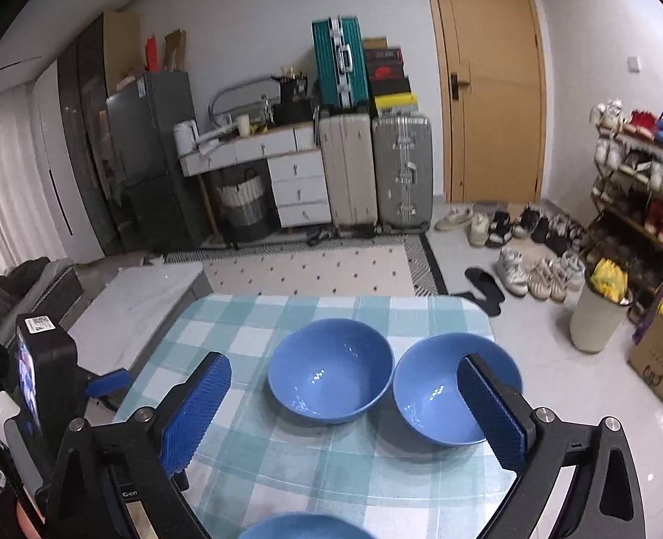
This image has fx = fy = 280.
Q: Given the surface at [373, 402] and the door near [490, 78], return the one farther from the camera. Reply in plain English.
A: My answer is the door near [490, 78].
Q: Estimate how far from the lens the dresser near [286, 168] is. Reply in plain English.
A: Roughly 1.63 m.
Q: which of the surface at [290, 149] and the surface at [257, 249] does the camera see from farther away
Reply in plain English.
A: The surface at [257, 249].
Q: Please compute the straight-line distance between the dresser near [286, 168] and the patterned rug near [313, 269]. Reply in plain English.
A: Around 0.65 m, point to point.
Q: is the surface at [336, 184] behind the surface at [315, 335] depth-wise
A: yes
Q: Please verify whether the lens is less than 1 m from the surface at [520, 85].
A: no
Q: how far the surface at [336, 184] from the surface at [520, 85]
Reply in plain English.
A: I'd say 1.70 m.
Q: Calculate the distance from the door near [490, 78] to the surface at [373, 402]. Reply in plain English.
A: Close to 2.28 m.
